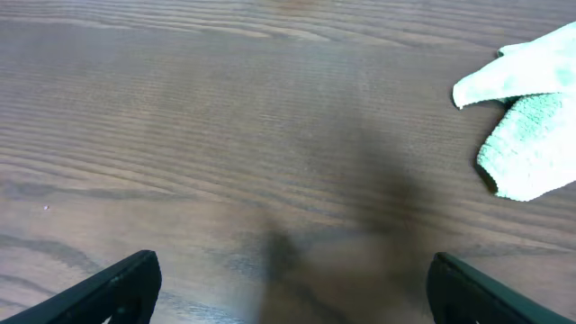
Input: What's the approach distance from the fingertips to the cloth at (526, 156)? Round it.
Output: 11 cm
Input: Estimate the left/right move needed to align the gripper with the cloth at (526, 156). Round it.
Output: right: 16 cm
